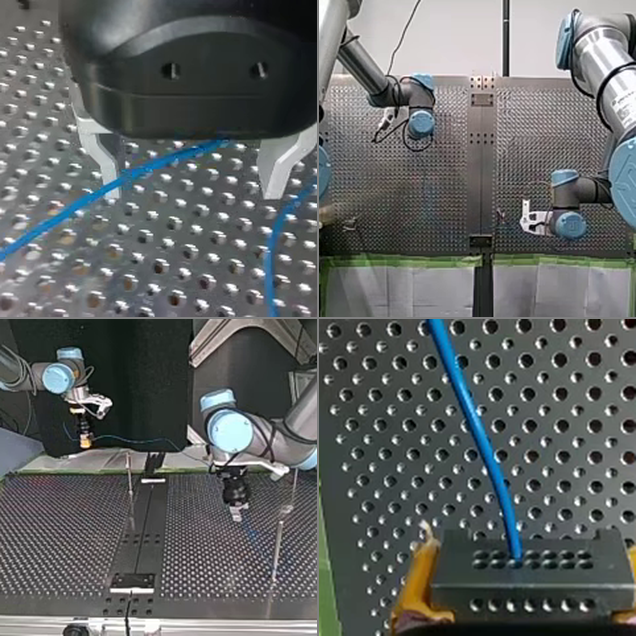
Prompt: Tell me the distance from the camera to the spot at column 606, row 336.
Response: about 313 millimetres

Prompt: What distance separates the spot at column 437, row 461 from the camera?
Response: about 374 millimetres

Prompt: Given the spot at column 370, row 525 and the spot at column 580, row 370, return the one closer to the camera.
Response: the spot at column 580, row 370

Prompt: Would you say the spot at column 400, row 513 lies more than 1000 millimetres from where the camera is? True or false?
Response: false

